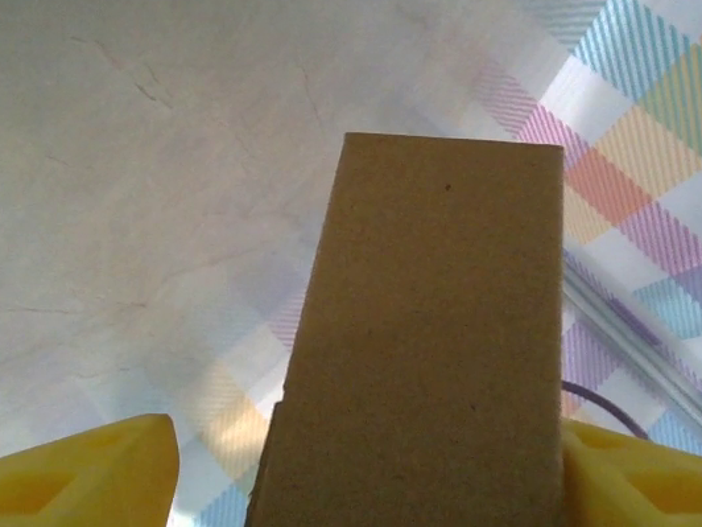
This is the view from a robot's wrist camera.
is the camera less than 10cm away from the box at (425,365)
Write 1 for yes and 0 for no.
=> 1
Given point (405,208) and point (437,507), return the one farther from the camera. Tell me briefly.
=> Point (405,208) is further.
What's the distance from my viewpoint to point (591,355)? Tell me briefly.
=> 79.2cm from the camera.
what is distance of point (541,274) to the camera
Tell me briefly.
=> 8.4cm.
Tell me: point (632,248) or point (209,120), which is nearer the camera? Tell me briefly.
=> Closer: point (209,120)
